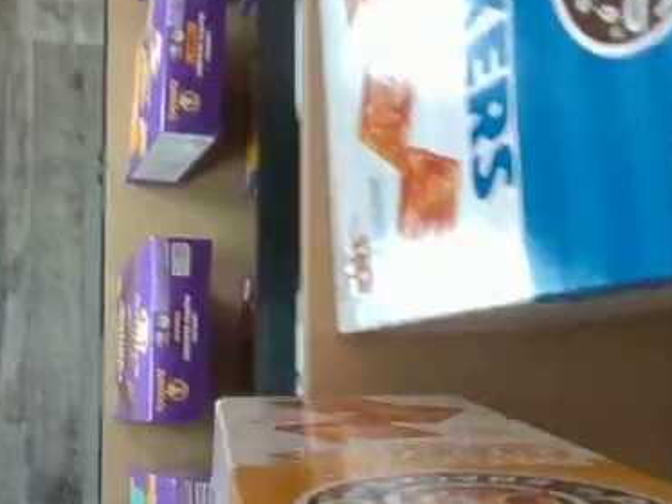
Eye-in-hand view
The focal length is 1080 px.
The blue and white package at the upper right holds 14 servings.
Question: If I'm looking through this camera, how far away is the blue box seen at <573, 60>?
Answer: 222 mm or so.

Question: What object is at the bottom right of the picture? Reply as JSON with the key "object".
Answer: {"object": "orange and white box"}

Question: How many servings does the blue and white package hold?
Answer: 14 servings

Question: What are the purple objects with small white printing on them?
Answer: cardboard boxes

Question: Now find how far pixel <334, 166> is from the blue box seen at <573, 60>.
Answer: My estimate is 147 mm.

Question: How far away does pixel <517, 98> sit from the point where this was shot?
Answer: Roughly 243 mm from the viewpoint.

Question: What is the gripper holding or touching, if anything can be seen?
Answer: nothing visible

